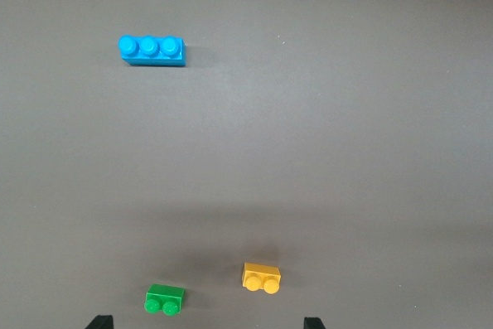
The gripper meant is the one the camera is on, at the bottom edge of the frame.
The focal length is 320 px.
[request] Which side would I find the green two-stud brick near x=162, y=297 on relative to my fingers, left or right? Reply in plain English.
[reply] Measured against the claw, the green two-stud brick near x=162, y=297 lies left.
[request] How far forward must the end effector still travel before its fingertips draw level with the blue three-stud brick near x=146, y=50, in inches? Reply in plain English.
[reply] The approach-axis offset between the TCP and the blue three-stud brick near x=146, y=50 is 13.2 inches.
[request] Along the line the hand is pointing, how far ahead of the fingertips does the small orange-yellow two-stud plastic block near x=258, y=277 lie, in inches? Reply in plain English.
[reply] To be level with the small orange-yellow two-stud plastic block near x=258, y=277, the gripper must still advance 15.1 inches.
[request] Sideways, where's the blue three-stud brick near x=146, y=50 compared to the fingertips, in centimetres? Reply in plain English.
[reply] The left/right displacement of the blue three-stud brick near x=146, y=50 relative to the tool tip is 11.6 centimetres left.
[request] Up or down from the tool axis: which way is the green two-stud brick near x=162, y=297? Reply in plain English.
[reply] In the gripper frame, the vertical direction toward the green two-stud brick near x=162, y=297 is down.
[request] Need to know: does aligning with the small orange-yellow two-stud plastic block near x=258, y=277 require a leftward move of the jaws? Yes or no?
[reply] No.
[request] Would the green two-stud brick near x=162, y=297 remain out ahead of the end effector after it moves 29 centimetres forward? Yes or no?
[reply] Yes.
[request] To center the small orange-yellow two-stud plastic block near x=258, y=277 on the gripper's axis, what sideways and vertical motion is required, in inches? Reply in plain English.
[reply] The in-plane displacement from the gripper axis to the small orange-yellow two-stud plastic block near x=258, y=277 amounts to 2.3 inches right and 4.0 inches down.
